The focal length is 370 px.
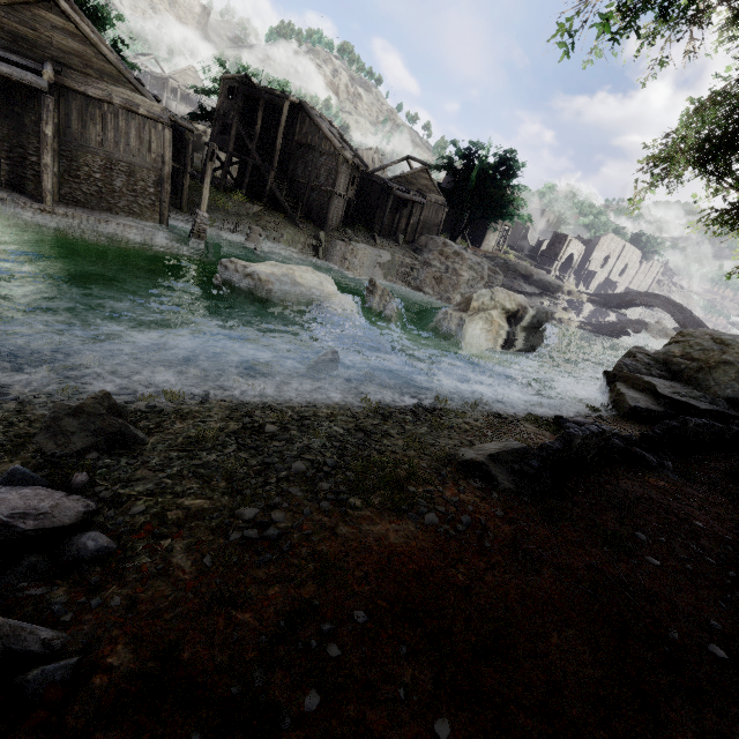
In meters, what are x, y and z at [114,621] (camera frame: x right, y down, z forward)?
(-1.92, 1.90, 2.78)

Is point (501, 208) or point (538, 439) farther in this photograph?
point (501, 208)

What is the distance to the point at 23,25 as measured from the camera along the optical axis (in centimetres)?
1573

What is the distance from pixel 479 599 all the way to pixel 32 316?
41.6 ft

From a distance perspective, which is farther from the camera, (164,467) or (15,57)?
(15,57)

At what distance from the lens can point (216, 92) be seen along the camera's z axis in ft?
124

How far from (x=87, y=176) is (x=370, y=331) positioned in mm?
16745

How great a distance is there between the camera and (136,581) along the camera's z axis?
316cm

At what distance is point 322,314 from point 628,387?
13.1 metres

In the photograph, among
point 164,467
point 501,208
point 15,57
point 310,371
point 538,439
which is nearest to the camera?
point 164,467

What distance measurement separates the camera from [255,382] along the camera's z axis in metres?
8.42

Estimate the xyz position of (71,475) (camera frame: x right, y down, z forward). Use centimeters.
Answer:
(-341, 121, 422)

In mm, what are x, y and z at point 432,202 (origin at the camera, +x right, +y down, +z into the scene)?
(7467, -19798, 43844)

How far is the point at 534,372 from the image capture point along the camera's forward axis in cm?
1855

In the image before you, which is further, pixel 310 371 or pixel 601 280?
pixel 601 280

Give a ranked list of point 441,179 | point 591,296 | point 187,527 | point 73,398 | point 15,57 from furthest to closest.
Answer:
point 441,179 → point 591,296 → point 15,57 → point 73,398 → point 187,527

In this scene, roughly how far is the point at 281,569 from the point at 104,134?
24069 millimetres

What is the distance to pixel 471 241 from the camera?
58625 millimetres

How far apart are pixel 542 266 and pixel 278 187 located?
44.3m

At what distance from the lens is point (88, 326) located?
411 inches

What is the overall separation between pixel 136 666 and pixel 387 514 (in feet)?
9.19

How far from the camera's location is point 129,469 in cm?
473

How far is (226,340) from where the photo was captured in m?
12.2
